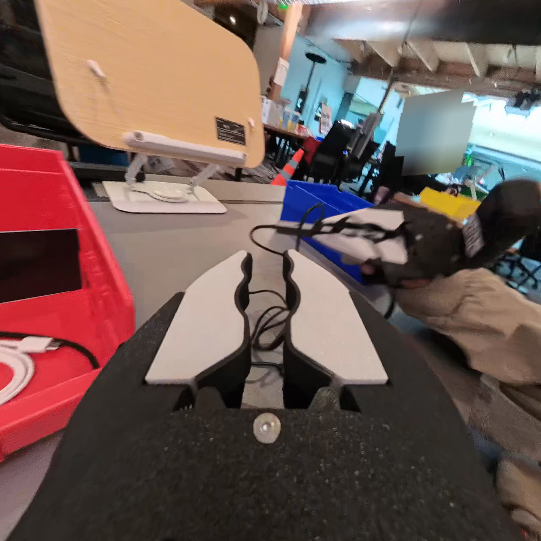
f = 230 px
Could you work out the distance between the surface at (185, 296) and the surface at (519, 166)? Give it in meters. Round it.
Approximately 7.4 metres.
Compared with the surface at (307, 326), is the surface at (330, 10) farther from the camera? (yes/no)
Yes.
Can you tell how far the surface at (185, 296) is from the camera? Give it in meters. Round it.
Approximately 0.1 metres.
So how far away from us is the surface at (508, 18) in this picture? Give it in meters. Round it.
Approximately 2.7 metres.
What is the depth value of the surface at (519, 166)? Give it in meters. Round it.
Approximately 4.8 metres.
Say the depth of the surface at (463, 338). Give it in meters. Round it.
Approximately 0.3 metres.
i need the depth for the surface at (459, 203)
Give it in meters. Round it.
Approximately 1.5 metres.
